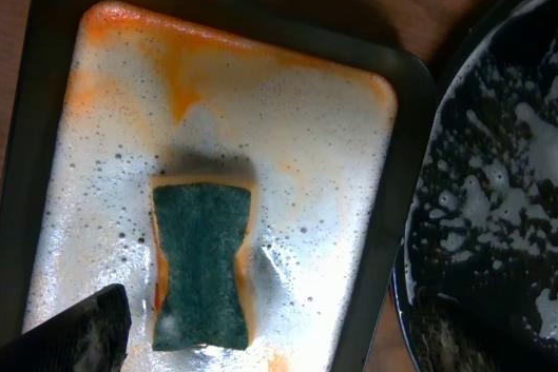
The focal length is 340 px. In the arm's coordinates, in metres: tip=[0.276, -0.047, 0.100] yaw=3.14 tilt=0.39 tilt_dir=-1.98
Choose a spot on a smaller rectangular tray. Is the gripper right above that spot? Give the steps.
Smaller rectangular tray: at (20, 203)
Where the gripper would land: (243, 234)
Error right in the picture: about -0.112 m
Error up in the picture: about 0.014 m
Picture right, in the arm's axes = (cos(yaw), sin(yaw)) = (cos(3.14), sin(3.14)) = (-1.000, 0.002)
Picture up, in the arm's axes = (-sin(yaw), cos(yaw)) = (-0.002, -1.000)
Move = error right * picture right + error up * picture up = -0.112 * (-1.000, 0.002) + 0.014 * (-0.002, -1.000) = (0.112, -0.014) m
New position = tip + move = (0.276, -0.047) + (0.112, -0.014) = (0.388, -0.061) m
Length of the move = sqrt(0.112^2 + (-0.014)^2) = 0.113 m
Lined up (within 0.02 m)? 0.113 >= 0.02, so no
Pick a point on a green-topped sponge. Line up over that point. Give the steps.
Green-topped sponge: at (201, 263)
Where the gripper would land: (243, 234)
Error right in the picture: about -0.021 m
Error up in the picture: about -0.014 m
Picture right, in the arm's axes = (cos(yaw), sin(yaw)) = (cos(3.14), sin(3.14)) = (-1.000, 0.002)
Picture up, in the arm's axes = (-sin(yaw), cos(yaw)) = (-0.002, -1.000)
Move = error right * picture right + error up * picture up = -0.021 * (-1.000, 0.002) + (-0.014) * (-0.002, -1.000) = (0.021, 0.014) m
New position = tip + move = (0.276, -0.047) + (0.021, 0.014) = (0.297, -0.033) m
Length of the move = sqrt(0.021^2 + 0.014^2) = 0.025 m
Lined up before the move (within 0.02 m)? 0.025 >= 0.02, so no
